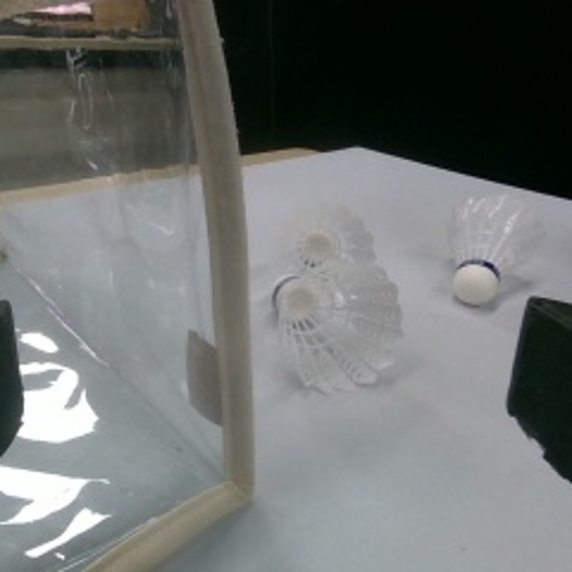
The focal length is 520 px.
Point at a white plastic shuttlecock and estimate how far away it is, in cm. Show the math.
Pixel: (496, 232)
Endpoints: (454, 250), (535, 250)
Size in the image = 535 - 454 = 81 px
True size ≈ 5.4 cm
Distance from the camera = focal length × true size / size in the image = 520 × 5.4 / 81 = 34.7 cm
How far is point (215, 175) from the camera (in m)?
0.129
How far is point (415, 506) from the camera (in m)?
0.184
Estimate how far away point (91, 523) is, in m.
0.167
